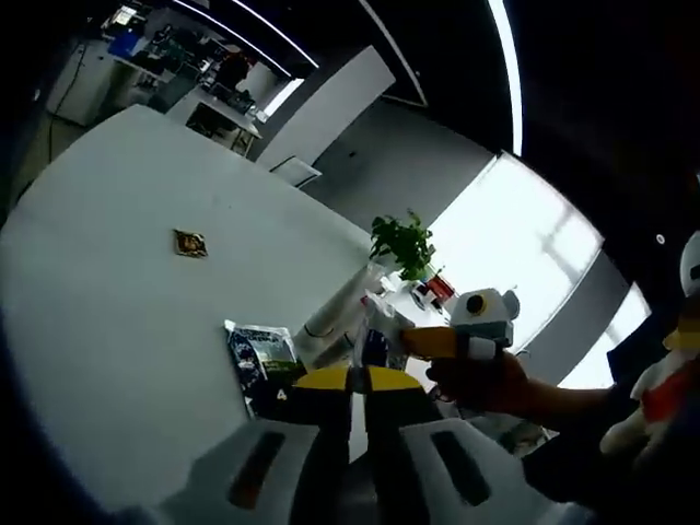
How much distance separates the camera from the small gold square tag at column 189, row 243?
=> 0.32 m
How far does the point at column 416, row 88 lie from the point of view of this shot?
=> 2.53 m
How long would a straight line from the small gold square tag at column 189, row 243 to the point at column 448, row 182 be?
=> 2.87 m
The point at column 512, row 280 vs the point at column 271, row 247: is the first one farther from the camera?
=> yes
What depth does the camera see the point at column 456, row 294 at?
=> 2.34 m
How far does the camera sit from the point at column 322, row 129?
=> 2.66 m
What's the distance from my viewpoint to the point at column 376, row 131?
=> 3.29 m
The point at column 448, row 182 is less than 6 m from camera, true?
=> yes
